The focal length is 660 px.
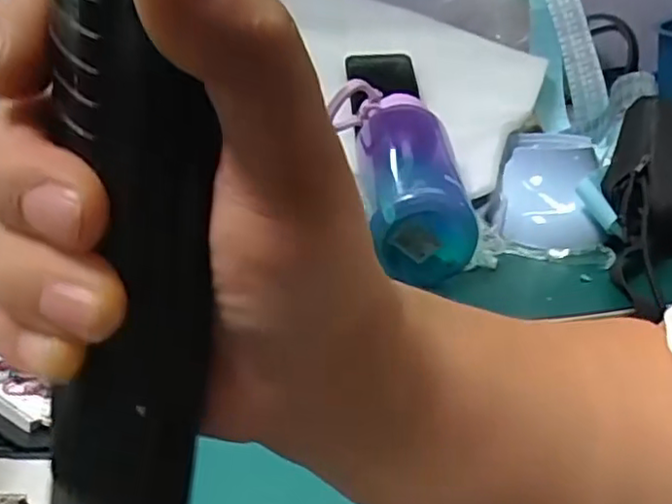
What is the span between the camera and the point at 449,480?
0.19 m

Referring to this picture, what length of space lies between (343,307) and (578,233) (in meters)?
0.47

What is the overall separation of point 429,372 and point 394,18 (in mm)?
735

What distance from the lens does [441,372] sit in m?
0.18

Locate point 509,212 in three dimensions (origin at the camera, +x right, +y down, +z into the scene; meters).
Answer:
(0.164, -0.037, 0.608)

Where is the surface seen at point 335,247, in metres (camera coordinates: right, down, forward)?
(0.000, -0.001, 0.150)

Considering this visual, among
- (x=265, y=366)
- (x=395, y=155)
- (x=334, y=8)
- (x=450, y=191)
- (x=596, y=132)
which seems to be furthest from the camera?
(x=334, y=8)

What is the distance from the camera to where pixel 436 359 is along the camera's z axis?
18.1cm

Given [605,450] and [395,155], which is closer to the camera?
[605,450]

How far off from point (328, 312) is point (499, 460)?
0.08m

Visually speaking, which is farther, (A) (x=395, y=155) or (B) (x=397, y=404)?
(A) (x=395, y=155)

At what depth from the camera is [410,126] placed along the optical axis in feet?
1.99

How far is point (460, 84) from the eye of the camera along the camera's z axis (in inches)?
32.10

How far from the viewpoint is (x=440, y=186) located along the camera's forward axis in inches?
18.89

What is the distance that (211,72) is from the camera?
4.96 inches

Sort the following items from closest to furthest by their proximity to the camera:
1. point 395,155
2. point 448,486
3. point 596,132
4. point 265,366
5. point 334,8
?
point 265,366
point 448,486
point 395,155
point 596,132
point 334,8

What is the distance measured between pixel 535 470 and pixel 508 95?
699 mm

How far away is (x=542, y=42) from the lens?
2.651ft

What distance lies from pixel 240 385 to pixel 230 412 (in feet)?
0.04

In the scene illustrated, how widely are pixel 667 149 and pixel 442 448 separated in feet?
1.56

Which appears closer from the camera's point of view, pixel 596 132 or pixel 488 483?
pixel 488 483

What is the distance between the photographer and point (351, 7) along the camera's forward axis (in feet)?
2.91

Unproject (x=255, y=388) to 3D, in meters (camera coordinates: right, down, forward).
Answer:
(-0.020, 0.035, 0.170)
